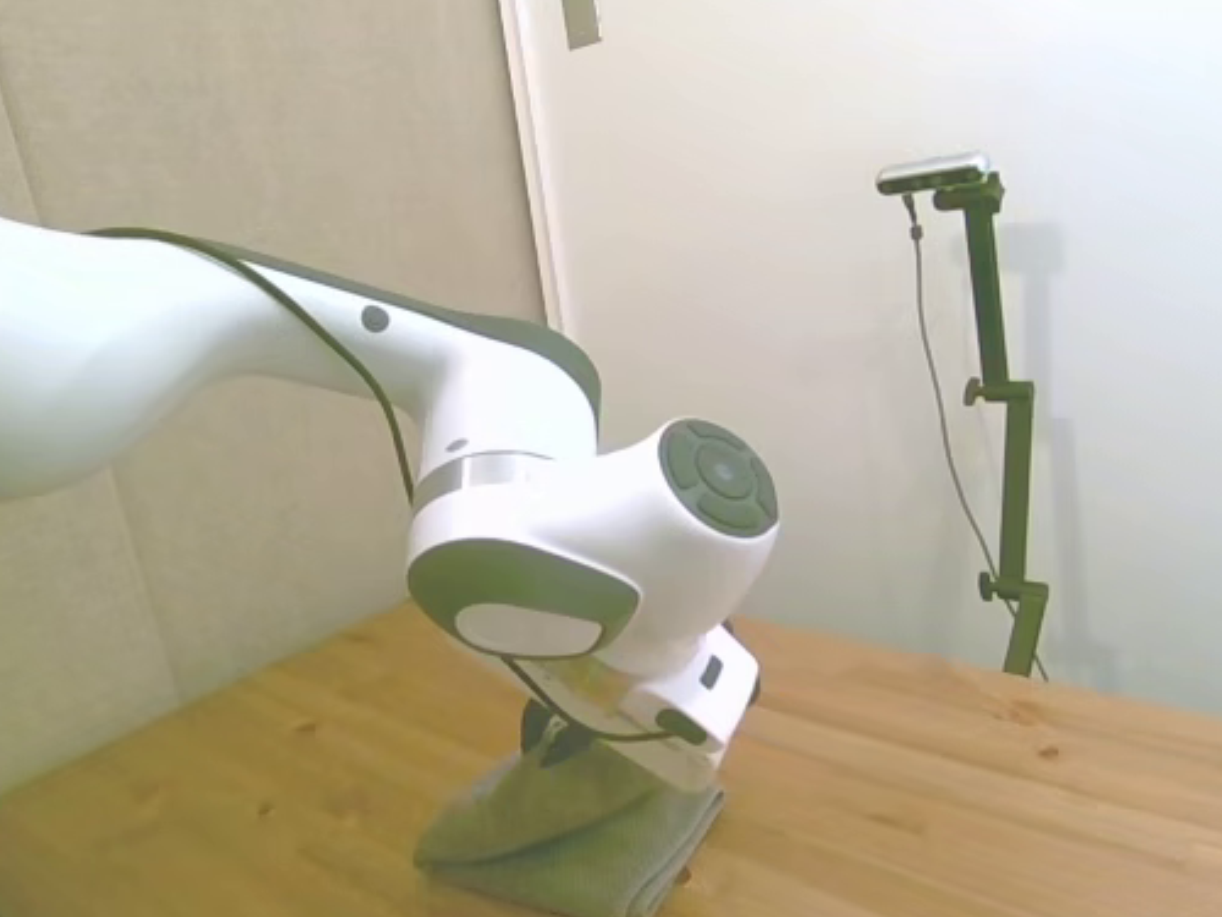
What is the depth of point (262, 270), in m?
0.445
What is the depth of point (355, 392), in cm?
50.5
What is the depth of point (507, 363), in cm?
49.6
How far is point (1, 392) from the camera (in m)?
0.334
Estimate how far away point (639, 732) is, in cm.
59.8
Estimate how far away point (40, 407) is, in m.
0.343
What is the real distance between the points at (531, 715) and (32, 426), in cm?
39.5
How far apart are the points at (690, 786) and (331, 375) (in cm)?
33.8
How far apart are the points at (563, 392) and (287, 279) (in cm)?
14.4
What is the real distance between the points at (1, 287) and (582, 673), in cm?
33.3
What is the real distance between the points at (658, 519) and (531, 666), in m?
0.213
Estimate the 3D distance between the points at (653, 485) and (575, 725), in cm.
26.7
